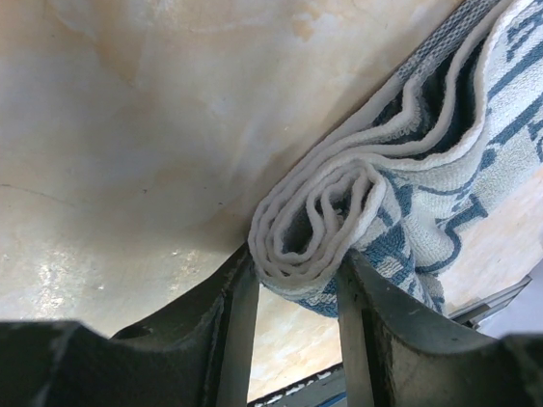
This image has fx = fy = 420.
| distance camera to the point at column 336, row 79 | 12 cm. |
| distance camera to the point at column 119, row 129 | 9 cm. |
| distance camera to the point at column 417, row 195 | 14 cm. |
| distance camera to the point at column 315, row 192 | 13 cm. |
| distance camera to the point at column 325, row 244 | 13 cm. |
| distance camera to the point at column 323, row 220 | 13 cm. |
